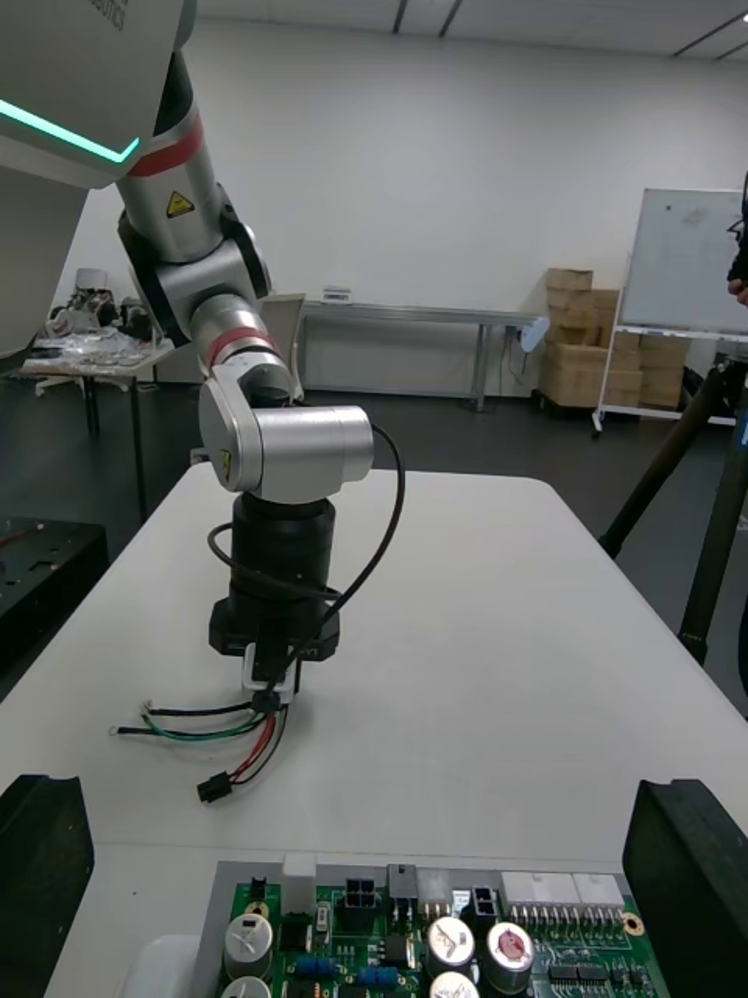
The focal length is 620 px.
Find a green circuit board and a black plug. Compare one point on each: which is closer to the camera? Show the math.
Green circuit board: pixel (624, 955), depth ≈ 23.7 cm
Black plug: pixel (218, 785), depth ≈ 46.4 cm
Comparison: 23.7 < 46.4
Closer: green circuit board
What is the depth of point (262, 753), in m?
0.52
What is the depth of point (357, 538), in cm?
95.2
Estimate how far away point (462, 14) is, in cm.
420.4
